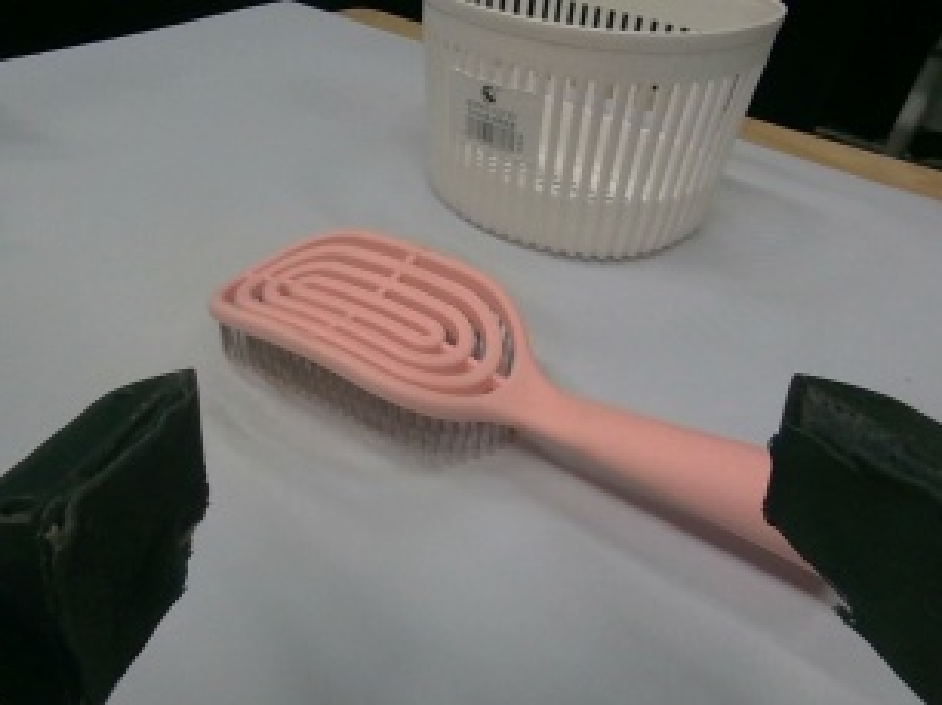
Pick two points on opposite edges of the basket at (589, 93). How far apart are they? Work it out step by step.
Actual span ≈ 13.7 cm
Edge pixels: (429, 129), (737, 129)
Span in pixels = 737 - 429 = 308 px
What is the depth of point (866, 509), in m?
0.07
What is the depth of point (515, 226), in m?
0.31
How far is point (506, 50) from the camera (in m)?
0.26
